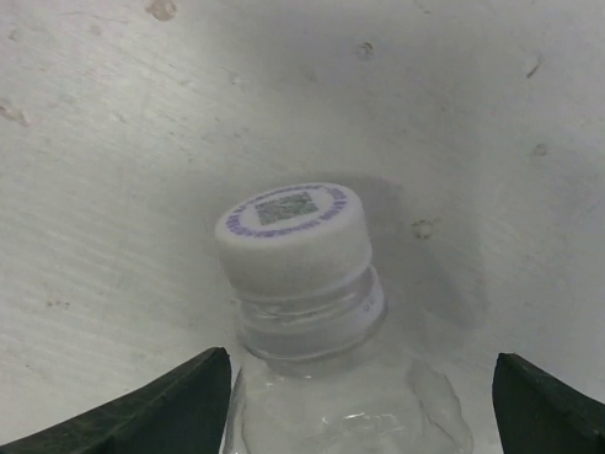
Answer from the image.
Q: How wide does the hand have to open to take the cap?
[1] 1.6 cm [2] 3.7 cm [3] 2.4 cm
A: 2
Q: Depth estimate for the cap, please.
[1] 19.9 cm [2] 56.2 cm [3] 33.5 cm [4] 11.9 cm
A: 4
